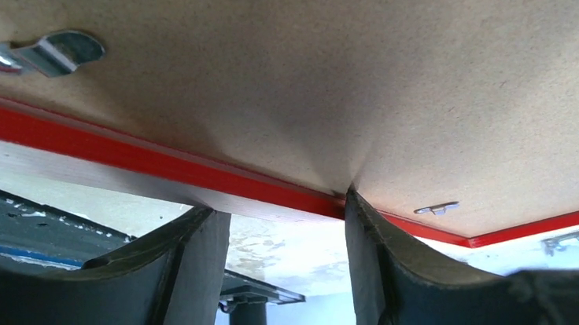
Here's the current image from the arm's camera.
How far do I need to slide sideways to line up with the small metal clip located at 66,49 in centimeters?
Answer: left by 4 centimeters
